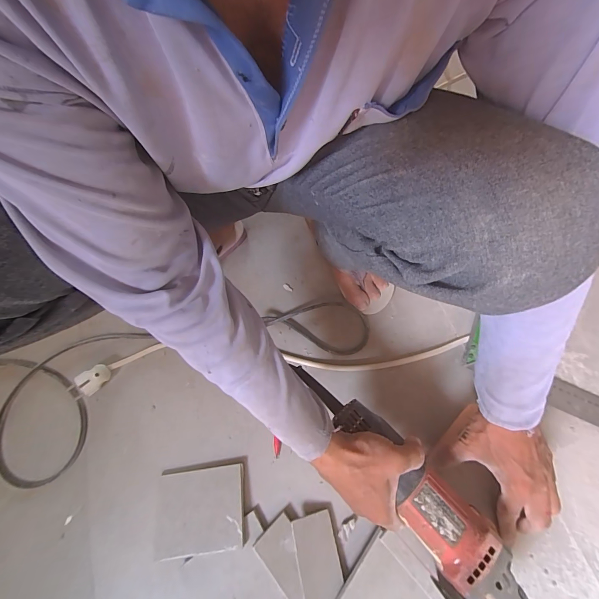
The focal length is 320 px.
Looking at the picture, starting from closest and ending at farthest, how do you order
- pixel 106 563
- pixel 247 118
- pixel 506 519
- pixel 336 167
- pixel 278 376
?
pixel 247 118 → pixel 336 167 → pixel 278 376 → pixel 506 519 → pixel 106 563

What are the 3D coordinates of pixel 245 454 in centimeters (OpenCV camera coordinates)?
(-7.6, 21.8, 47.5)

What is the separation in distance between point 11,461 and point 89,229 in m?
0.454

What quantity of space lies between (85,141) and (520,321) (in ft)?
1.255

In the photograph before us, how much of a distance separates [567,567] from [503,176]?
523 mm

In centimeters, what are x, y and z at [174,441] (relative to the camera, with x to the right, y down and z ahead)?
(-18.2, 20.4, 48.6)

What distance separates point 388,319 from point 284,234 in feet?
0.813

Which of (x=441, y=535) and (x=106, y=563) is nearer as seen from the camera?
(x=441, y=535)

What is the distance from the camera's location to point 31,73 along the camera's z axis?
143mm

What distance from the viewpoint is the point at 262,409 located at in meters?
0.316

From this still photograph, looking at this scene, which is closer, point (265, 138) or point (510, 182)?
point (510, 182)

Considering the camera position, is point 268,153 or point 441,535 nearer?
point 268,153

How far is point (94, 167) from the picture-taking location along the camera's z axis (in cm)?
19.0

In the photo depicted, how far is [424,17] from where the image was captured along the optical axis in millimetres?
174

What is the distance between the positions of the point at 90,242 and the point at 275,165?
0.513 feet

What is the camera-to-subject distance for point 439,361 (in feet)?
1.700

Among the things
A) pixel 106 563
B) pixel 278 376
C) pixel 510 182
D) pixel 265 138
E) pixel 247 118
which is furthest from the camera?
pixel 106 563

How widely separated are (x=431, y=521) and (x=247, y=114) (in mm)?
400

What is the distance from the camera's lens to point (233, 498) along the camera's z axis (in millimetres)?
448

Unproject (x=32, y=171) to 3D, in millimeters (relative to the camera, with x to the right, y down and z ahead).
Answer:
(-151, -73, 176)

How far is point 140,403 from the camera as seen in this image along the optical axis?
50.7cm

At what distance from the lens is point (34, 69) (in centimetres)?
14.2

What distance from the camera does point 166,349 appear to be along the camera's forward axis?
534 millimetres
